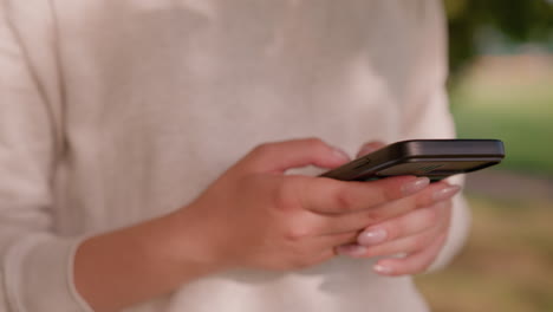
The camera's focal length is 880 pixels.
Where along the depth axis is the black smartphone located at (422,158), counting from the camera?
The z-distance from the camera to the black smartphone located at (422,158) is 53.7 cm.
